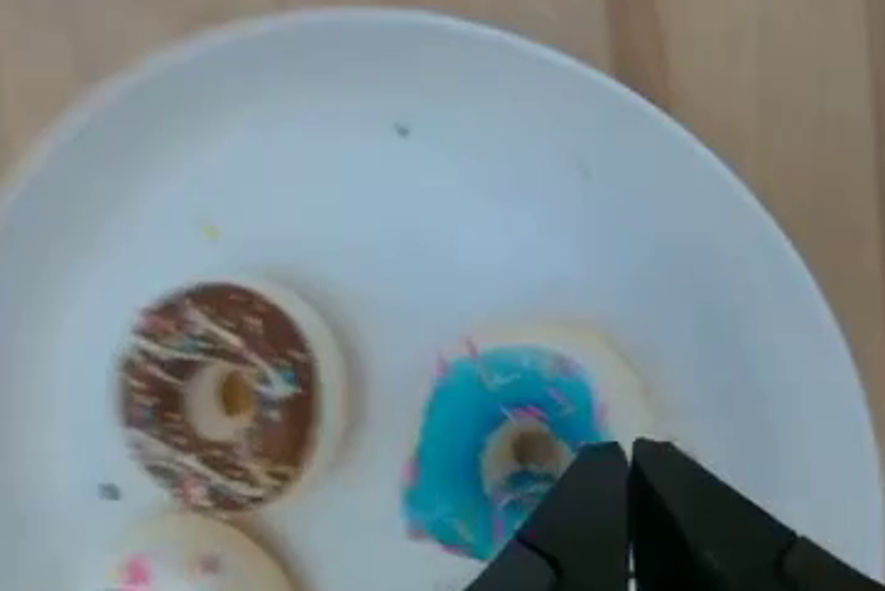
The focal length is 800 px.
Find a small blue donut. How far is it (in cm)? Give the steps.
Location: (513, 391)
Opposite edges: (407, 519), (568, 358)
Size in pixels = √((568 − 407)² + (519 − 358)²) = 228 px
Physical size ≈ 4.2 cm
Depth = focal length × physical size / size in pixels = 800 × 4.2 / 228 = 14.7 cm
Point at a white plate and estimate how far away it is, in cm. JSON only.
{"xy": [386, 158], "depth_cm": 16.2}
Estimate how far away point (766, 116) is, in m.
0.15
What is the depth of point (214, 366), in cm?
15.6
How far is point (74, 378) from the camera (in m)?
0.18
